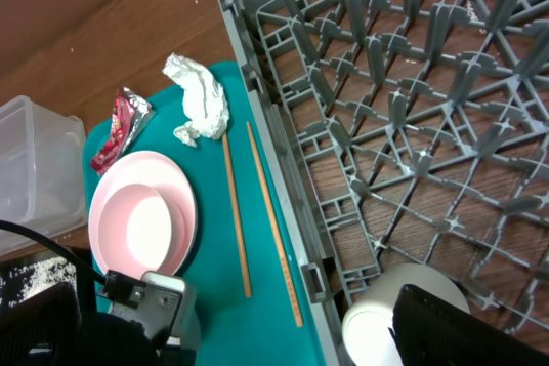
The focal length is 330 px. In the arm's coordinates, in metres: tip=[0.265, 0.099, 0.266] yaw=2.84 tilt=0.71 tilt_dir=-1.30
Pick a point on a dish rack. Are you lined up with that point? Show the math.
Dish rack: at (446, 141)
Going straight down, the gripper lands at: (349, 252)
Gap right in the image ≈ 0.092 m
Gap up in the image ≈ 0.103 m
Image right, in the arm's axes = (cos(yaw), sin(yaw)) = (cos(2.84), sin(2.84)) = (-0.955, 0.297)
Image up, in the arm's axes = (-sin(yaw), cos(yaw)) = (-0.297, -0.955)
Move = gap right × image right + gap up × image up = 0.092 × (-0.955, 0.297) + 0.103 × (-0.297, -0.955) = (-0.118, -0.071) m
New position = tip + move = (0.265, 0.099) + (-0.118, -0.071) = (0.147, 0.028) m
Distance to move = √((-0.118)² + (-0.071)²) = 0.138 m
Lined up (within 0.02 m)? 0.138 ≥ 0.02, so no
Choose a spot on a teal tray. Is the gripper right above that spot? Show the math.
Teal tray: at (252, 335)
Going straight down, the gripper lands at: (349, 252)
Gap right in the image ≈ -0.109 m
Gap up in the image ≈ -0.095 m
Image right, in the arm's axes = (cos(yaw), sin(yaw)) = (cos(2.84), sin(2.84)) = (-0.955, 0.297)
Image up, in the arm's axes = (-sin(yaw), cos(yaw)) = (-0.297, -0.955)
Move = gap right × image right + gap up × image up = -0.109 × (-0.955, 0.297) + (-0.095) × (-0.297, -0.955) = (0.132, 0.058) m
New position = tip + move = (0.265, 0.099) + (0.132, 0.058) = (0.397, 0.157) m
Distance to move = √(0.132² + 0.058²) = 0.144 m
Lined up (within 0.02 m)? 0.144 ≥ 0.02, so no
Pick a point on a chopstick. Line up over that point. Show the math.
Chopstick: at (252, 140)
Going straight down, the gripper lands at: (349, 252)
Gap right in the image ≈ -0.107 m
Gap up in the image ≈ 0.130 m
Image right, in the arm's axes = (cos(yaw), sin(yaw)) = (cos(2.84), sin(2.84)) = (-0.955, 0.297)
Image up, in the arm's axes = (-sin(yaw), cos(yaw)) = (-0.297, -0.955)
Move = gap right × image right + gap up × image up = -0.107 × (-0.955, 0.297) + 0.130 × (-0.297, -0.955) = (0.064, -0.156) m
New position = tip + move = (0.265, 0.099) + (0.064, -0.156) = (0.329, -0.057) m
Distance to move = √(0.064² + (-0.156)²) = 0.169 m
Lined up before the move (within 0.02 m)? 0.169 ≥ 0.02, so no
